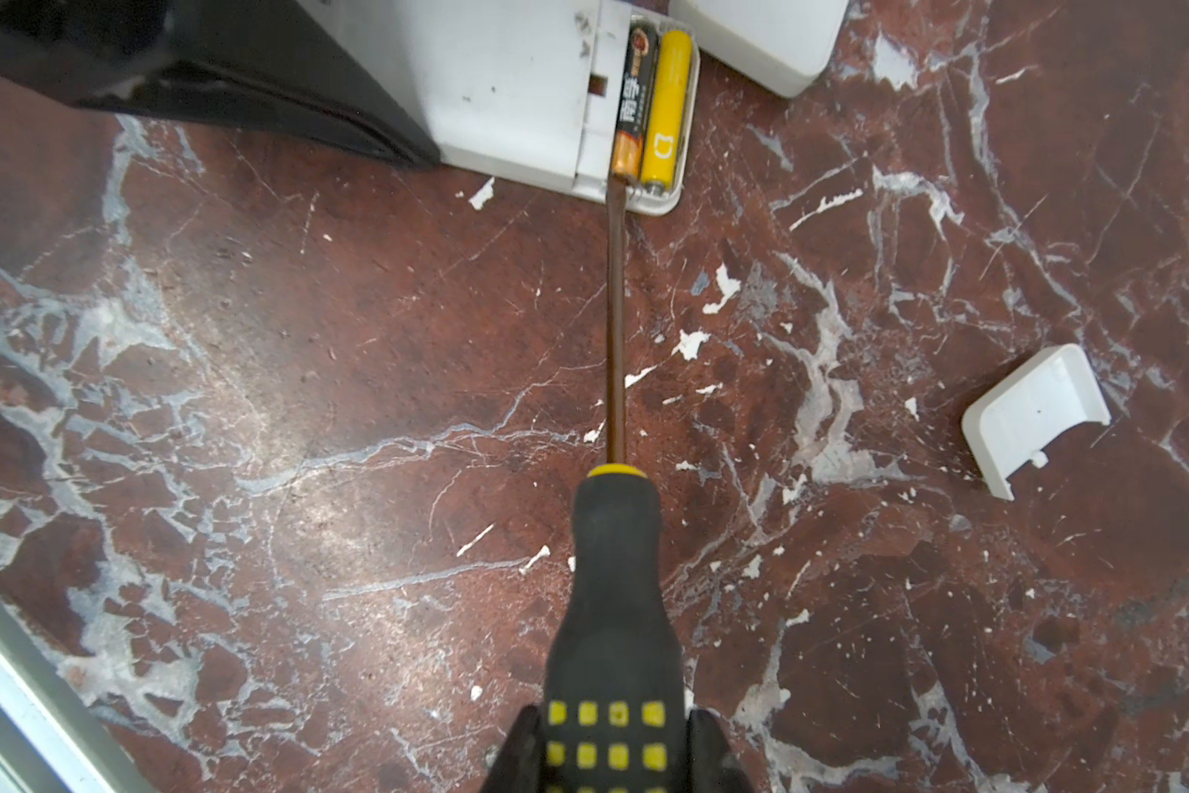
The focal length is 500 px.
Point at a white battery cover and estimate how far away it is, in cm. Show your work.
Location: (1034, 418)
Opposite edges: (977, 463), (1093, 371)
Size in the image = √((1093 - 977)² + (463 - 371)²) = 148 px
Physical size ≈ 5.9 cm
Depth = focal length · physical size / size in the image = 500 · 5.9 / 148 = 19.9 cm
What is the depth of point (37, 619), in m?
0.15
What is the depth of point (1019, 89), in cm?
19.5
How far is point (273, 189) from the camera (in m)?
0.15
